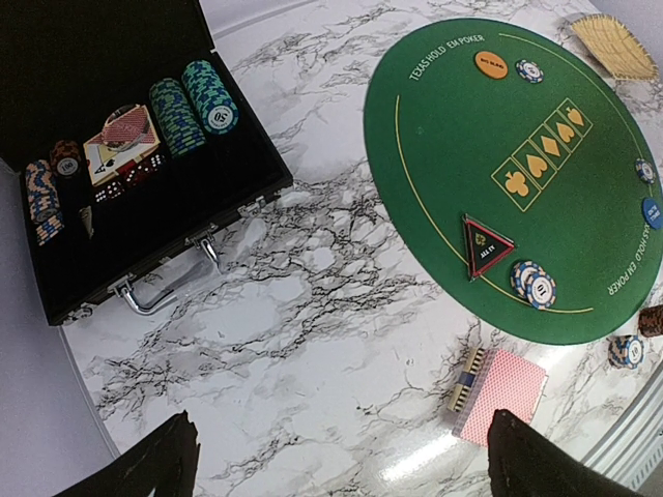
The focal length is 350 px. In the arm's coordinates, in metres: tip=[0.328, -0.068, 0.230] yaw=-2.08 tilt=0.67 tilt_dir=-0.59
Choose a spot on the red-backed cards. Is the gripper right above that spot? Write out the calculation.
Red-backed cards: pixel (501, 393)
Where the gripper would land: (326, 370)
Gap right in the image: about 0.156 m
Gap up in the image: about -0.030 m
Image right, in the arm's axes = (cos(yaw), sin(yaw)) = (cos(-2.08), sin(-2.08)) = (-0.487, -0.873)
Image up, in the arm's axes = (-sin(yaw), cos(yaw)) = (0.873, -0.487)
Move = gap right * image right + gap up * image up = 0.156 * (-0.487, -0.873) + (-0.030) * (0.873, -0.487) = (-0.102, -0.122) m
New position = tip + move = (0.328, -0.068) + (-0.102, -0.122) = (0.226, -0.190) m
Distance to move = sqrt((-0.102)^2 + (-0.122)^2) = 0.159 m
Lined up (within 0.02 m)? 0.159 >= 0.02, so no
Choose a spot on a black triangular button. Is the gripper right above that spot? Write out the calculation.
Black triangular button: pixel (485, 245)
Where the gripper would land: (326, 370)
Gap right in the image: about 0.164 m
Gap up in the image: about 0.117 m
Image right, in the arm's axes = (cos(yaw), sin(yaw)) = (cos(-2.08), sin(-2.08)) = (-0.487, -0.873)
Image up, in the arm's axes = (-sin(yaw), cos(yaw)) = (0.873, -0.487)
Move = gap right * image right + gap up * image up = 0.164 * (-0.487, -0.873) + 0.117 * (0.873, -0.487) = (0.022, -0.200) m
New position = tip + move = (0.328, -0.068) + (0.022, -0.200) = (0.350, -0.268) m
Distance to move = sqrt(0.022^2 + (-0.200)^2) = 0.201 m
Lined up (within 0.02 m)? 0.201 >= 0.02, so no
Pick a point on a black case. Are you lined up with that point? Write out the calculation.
Black case: pixel (124, 155)
Where the gripper would land: (326, 370)
Gap right in the image: about -0.220 m
Gap up in the image: about 0.213 m
Image right, in the arm's axes = (cos(yaw), sin(yaw)) = (cos(-2.08), sin(-2.08)) = (-0.487, -0.873)
Image up, in the arm's axes = (-sin(yaw), cos(yaw)) = (0.873, -0.487)
Move = gap right * image right + gap up * image up = -0.220 * (-0.487, -0.873) + 0.213 * (0.873, -0.487) = (0.293, 0.088) m
New position = tip + move = (0.328, -0.068) + (0.293, 0.088) = (0.621, 0.020) m
Distance to move = sqrt(0.293^2 + 0.088^2) = 0.306 m
Lined up (within 0.02 m)? 0.306 >= 0.02, so no
